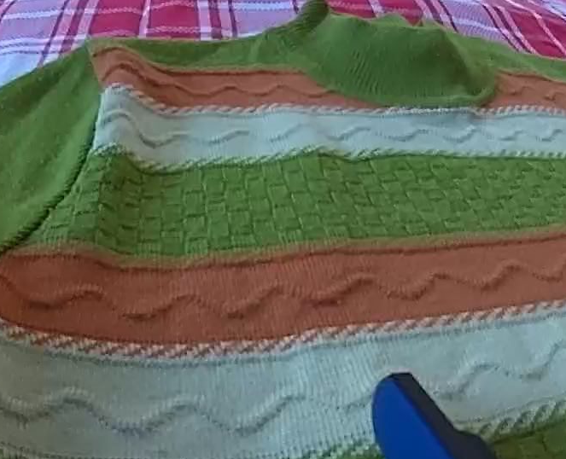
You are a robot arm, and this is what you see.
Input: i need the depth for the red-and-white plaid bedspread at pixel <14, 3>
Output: It's about 327 millimetres away.
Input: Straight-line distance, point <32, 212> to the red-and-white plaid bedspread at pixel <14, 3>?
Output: Roughly 253 millimetres.
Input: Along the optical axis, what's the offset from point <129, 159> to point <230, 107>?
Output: Something like 45 millimetres.
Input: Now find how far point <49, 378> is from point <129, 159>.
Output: They're about 99 millimetres apart.
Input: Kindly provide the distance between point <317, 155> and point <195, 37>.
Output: Roughly 136 millimetres in a straight line.
